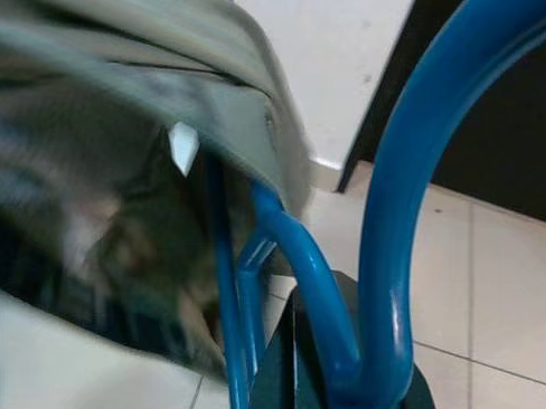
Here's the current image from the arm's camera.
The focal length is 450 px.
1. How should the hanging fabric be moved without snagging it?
Lift it gently and slowly
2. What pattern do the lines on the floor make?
A grid of tiles
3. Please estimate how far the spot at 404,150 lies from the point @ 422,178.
Approximately 0.5 centimetres.
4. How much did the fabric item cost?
I can't tell its price from the photo.
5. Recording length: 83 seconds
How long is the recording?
The recording is 83 seconds long.
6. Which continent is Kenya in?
Africa
